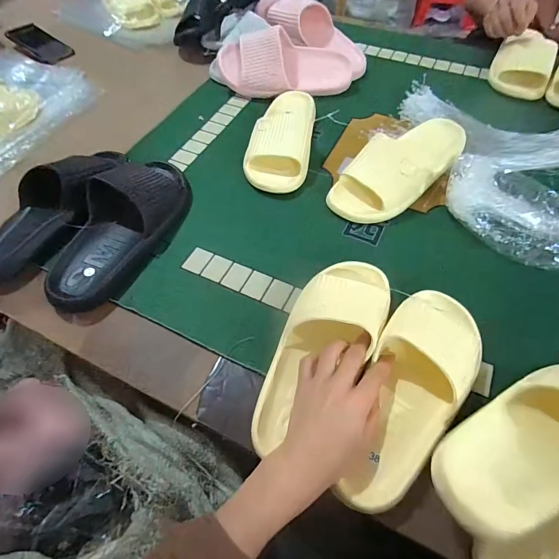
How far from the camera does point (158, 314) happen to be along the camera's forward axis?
18.02 inches

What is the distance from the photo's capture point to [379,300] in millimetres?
418

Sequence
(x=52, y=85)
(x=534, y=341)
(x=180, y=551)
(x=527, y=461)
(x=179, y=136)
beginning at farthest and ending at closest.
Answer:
(x=52, y=85) > (x=179, y=136) > (x=534, y=341) > (x=527, y=461) > (x=180, y=551)

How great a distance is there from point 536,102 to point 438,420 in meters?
0.671

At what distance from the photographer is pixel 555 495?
295 mm

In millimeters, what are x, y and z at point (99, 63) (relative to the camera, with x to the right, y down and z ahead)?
(-700, -843, 1422)

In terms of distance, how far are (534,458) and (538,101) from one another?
678 mm

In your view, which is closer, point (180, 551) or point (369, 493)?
point (180, 551)

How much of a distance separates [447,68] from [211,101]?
1.673ft

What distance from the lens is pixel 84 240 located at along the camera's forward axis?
19.74 inches

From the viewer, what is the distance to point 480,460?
319 mm

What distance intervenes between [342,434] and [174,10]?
1.150 metres

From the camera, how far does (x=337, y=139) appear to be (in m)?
0.652

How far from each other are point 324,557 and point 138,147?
673 millimetres

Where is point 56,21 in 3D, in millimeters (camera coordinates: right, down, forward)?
(-778, -900, 1276)

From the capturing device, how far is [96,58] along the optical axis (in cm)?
140.7

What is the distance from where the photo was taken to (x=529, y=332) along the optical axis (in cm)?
48.0

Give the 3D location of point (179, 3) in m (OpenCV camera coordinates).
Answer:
(-0.273, -0.757, 1.001)

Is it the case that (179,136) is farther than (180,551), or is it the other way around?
(179,136)

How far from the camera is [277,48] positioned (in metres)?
0.677

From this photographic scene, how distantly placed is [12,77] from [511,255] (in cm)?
108.0

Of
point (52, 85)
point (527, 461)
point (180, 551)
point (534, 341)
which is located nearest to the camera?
point (180, 551)

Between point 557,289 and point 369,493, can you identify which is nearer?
point 369,493
